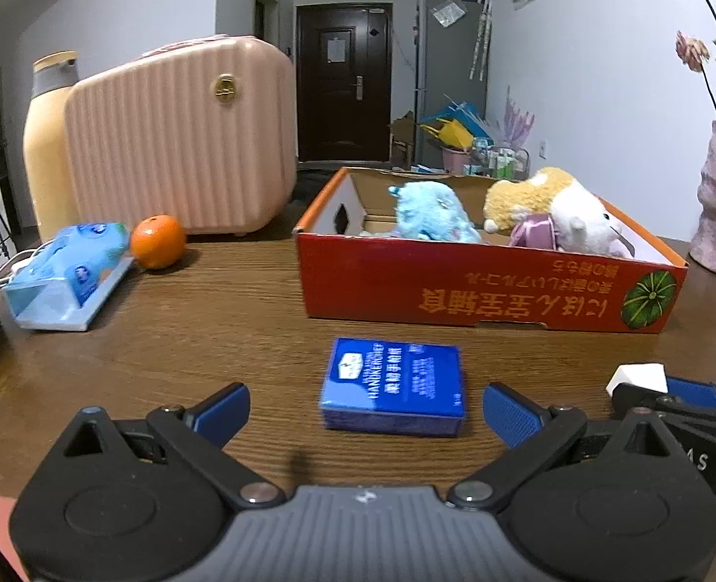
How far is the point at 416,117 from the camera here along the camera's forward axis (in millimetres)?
2653

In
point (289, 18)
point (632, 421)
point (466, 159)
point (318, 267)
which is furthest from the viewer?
point (289, 18)

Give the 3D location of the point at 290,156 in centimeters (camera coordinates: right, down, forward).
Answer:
(-8.8, -17.4, 44.8)

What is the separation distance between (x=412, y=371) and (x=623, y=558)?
0.161 meters

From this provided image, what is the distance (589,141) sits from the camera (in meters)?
1.128

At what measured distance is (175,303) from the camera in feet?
0.989

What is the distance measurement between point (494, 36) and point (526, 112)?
38.52 inches

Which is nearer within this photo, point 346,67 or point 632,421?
point 632,421

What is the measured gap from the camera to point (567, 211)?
277 millimetres

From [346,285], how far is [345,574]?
226mm

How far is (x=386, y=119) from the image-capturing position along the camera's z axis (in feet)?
13.699

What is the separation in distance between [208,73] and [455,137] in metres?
2.264

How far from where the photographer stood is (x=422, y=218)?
0.258m

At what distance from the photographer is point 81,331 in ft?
0.853

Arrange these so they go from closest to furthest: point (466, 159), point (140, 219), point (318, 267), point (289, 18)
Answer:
point (318, 267)
point (140, 219)
point (466, 159)
point (289, 18)

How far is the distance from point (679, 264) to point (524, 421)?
0.265 metres

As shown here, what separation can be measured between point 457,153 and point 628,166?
4.991 feet

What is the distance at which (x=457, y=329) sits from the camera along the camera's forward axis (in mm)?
268

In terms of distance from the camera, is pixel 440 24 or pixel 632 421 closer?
pixel 632 421

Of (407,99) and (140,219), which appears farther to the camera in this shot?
(407,99)

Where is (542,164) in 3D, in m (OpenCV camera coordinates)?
(0.912, -0.632, 1.578)

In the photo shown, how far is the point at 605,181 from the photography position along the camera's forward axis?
3.427 ft

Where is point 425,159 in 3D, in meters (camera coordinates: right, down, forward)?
(0.536, -1.060, 2.792)
